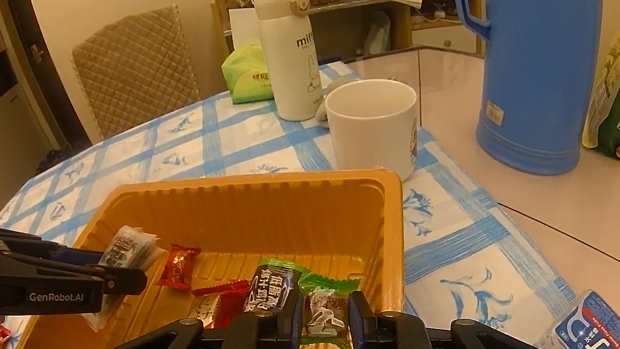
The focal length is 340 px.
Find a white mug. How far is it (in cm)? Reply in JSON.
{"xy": [372, 125], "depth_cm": 27.2}
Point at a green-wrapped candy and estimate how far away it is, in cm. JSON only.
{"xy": [326, 303], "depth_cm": 13.0}
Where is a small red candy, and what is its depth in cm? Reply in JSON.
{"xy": [178, 266], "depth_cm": 27.4}
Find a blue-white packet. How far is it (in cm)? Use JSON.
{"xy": [601, 340], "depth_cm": 15.2}
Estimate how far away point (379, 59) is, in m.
0.605
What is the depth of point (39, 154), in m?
2.203
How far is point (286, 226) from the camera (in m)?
0.273
